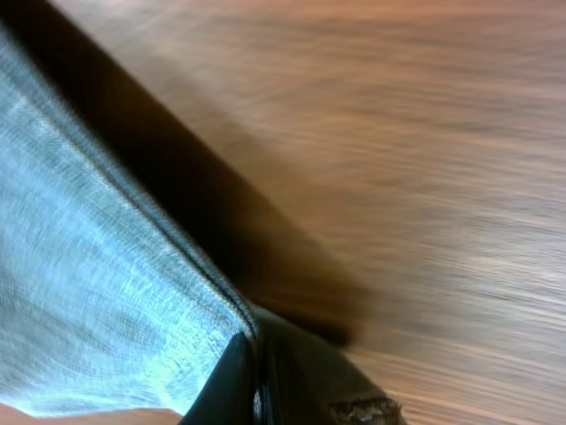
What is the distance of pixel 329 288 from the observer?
118 mm

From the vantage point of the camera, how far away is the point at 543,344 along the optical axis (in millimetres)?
115

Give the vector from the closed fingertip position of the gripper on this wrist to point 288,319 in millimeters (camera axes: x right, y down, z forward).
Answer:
(6, 1, 33)

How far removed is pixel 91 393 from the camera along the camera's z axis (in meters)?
0.15

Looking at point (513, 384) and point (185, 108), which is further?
point (513, 384)

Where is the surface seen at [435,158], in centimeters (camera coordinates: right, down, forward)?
(3.6, -1.3, 9.1)

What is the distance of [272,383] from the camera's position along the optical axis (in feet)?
0.22

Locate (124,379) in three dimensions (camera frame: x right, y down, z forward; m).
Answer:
(-0.058, 0.061, 0.138)

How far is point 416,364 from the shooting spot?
0.13 m

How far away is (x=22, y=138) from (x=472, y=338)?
0.14 m

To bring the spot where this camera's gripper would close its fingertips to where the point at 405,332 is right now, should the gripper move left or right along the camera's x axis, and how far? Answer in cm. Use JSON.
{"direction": "right", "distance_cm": 4.3}

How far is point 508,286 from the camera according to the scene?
4.18 inches

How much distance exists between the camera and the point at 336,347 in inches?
5.17

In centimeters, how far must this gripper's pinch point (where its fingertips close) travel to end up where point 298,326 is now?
3.6

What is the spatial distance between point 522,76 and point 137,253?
0.10m

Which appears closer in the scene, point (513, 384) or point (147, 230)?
point (147, 230)

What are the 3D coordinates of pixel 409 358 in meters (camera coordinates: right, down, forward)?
(0.042, 0.048, 0.128)

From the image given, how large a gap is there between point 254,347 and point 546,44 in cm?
8.6

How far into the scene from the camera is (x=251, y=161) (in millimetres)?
100

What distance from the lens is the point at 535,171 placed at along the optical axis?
0.09 meters

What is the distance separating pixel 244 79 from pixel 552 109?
0.07 metres

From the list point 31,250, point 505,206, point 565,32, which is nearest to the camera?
point 565,32

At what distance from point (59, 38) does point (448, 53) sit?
9.0 centimetres

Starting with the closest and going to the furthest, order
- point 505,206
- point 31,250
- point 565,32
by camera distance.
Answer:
point 565,32
point 505,206
point 31,250

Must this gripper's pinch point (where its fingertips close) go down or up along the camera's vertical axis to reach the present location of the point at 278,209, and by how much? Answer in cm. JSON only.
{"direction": "up", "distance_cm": 3.5}

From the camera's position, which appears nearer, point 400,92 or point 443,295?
point 400,92
